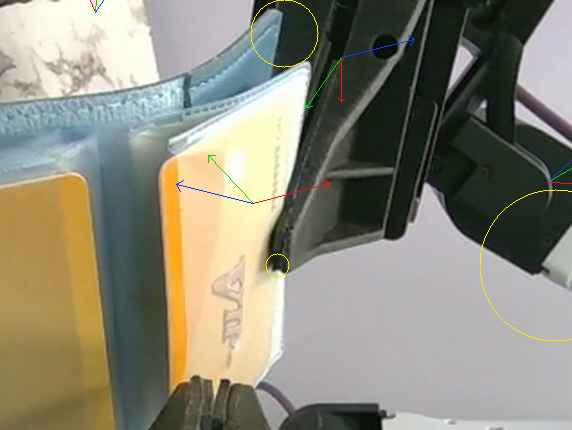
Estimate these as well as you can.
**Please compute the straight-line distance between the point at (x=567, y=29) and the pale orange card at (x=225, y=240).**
557 millimetres

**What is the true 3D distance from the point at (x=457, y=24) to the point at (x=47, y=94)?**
230 millimetres

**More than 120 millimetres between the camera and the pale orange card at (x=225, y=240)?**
yep

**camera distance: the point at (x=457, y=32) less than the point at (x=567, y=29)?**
yep

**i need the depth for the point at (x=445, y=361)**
705 millimetres

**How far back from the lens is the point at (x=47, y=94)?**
388 millimetres

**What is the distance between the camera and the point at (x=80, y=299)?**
143 millimetres

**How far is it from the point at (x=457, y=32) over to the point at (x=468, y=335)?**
493 millimetres

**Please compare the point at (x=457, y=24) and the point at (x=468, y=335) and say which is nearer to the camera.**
the point at (x=457, y=24)

